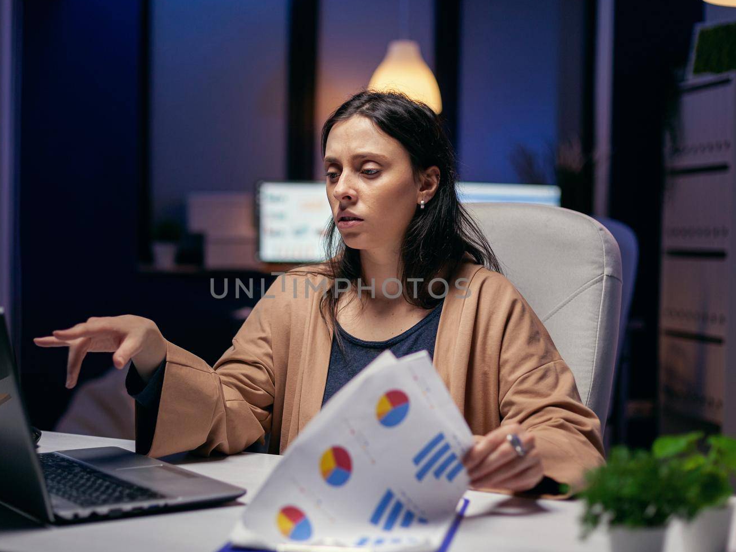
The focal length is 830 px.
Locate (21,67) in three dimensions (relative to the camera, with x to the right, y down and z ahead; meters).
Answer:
(-1.58, -0.95, 3.72)

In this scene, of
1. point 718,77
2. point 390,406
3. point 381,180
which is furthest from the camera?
point 718,77

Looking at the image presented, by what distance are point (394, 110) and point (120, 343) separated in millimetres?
700

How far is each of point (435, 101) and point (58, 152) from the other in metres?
2.02

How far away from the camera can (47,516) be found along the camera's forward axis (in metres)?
0.84

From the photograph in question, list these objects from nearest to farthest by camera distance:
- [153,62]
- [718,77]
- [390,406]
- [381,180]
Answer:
1. [390,406]
2. [381,180]
3. [718,77]
4. [153,62]

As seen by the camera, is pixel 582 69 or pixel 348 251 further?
pixel 582 69

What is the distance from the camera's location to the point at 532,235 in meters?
1.65

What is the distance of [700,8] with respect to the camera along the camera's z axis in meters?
4.37

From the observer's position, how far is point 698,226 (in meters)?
3.98

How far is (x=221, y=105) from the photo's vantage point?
4.77 m

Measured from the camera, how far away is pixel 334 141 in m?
1.52

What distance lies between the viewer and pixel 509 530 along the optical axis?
88cm

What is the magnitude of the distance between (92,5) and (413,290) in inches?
122

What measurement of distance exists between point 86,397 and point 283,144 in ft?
7.94

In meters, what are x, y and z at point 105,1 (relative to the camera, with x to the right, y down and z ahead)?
(-1.27, -1.33, 3.98)

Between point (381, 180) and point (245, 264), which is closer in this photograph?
point (381, 180)

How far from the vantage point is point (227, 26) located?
4.79 metres

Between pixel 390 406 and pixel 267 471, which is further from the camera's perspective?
pixel 267 471

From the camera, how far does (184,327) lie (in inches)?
168

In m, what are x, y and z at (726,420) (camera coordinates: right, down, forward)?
(1.60, 0.65, 3.73)

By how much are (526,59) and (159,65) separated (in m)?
2.20

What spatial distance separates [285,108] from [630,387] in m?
2.48
